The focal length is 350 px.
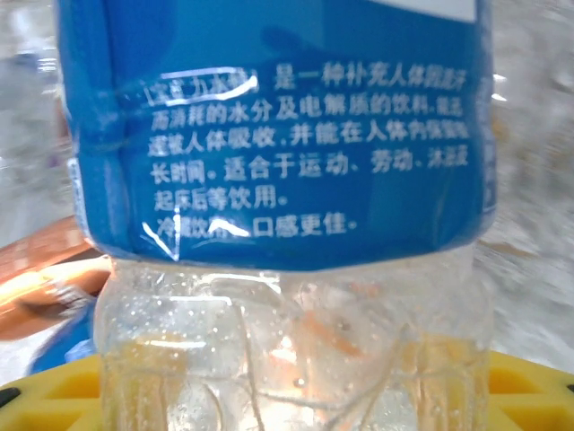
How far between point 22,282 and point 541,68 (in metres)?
0.30

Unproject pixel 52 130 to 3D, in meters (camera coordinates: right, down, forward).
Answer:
(-0.203, -0.073, 0.298)

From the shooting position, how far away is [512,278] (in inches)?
6.47

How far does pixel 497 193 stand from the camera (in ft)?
0.56

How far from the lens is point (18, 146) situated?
309 millimetres

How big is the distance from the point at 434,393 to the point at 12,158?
0.38 m

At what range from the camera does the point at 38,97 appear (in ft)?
1.03

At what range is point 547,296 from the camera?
0.16 meters

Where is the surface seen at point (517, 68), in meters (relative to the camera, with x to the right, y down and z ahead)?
(0.122, -0.079, 0.185)

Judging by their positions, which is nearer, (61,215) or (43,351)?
(43,351)

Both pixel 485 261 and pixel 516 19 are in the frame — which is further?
pixel 516 19

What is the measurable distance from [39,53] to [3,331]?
0.663 ft

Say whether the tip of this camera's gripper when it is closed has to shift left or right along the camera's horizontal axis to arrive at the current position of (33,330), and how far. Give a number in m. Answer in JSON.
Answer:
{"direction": "left", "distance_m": 0.150}

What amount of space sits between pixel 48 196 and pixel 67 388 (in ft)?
0.88

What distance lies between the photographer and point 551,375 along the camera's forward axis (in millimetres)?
64

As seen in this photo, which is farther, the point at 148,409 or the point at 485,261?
the point at 485,261

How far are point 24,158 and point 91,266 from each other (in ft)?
0.60

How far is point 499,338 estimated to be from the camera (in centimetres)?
16.1

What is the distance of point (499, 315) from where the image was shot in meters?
0.16

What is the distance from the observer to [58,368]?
0.07 meters

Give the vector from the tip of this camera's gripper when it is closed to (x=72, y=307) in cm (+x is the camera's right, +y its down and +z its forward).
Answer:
(-12.3, 1.6, 10.3)

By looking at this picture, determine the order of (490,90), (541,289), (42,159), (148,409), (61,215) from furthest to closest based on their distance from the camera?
(42,159) → (61,215) → (490,90) → (541,289) → (148,409)

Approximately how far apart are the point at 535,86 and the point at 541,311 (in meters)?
0.11

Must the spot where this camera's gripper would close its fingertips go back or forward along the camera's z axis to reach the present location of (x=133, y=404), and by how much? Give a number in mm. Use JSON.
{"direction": "back", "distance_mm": 35}

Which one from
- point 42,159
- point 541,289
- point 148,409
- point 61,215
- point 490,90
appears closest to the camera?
point 148,409

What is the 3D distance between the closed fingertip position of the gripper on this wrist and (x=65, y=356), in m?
0.13

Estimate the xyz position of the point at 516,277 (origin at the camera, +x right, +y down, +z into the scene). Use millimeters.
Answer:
(108, 29, 164)
